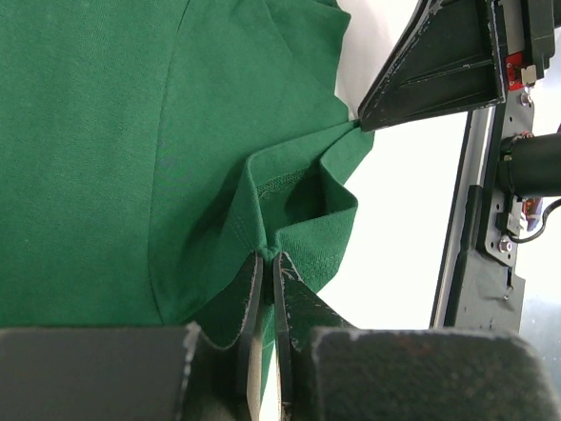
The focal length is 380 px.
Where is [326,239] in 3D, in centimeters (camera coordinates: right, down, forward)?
(2.1, 1.4, 17.9)

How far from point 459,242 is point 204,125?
29.3 cm

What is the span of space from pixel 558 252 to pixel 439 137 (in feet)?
1.023

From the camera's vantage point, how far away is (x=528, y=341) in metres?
0.440

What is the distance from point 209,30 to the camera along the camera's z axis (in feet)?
0.608

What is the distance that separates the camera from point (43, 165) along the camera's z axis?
0.459ft

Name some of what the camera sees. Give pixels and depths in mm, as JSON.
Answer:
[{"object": "dark green t-shirt", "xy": [80, 126], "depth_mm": 147}]

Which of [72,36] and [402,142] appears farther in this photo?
[402,142]

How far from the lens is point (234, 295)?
0.097 metres

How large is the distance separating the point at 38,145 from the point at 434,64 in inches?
8.02

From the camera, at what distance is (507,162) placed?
0.379m

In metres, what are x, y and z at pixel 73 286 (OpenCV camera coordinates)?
(-0.084, 0.031, 0.147)

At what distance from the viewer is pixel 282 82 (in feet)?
0.715

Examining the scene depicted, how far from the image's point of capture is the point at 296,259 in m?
0.162

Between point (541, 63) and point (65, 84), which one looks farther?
point (541, 63)

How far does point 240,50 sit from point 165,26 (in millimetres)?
45

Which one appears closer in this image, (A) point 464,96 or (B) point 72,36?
(B) point 72,36

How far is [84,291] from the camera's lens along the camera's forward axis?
0.150 metres
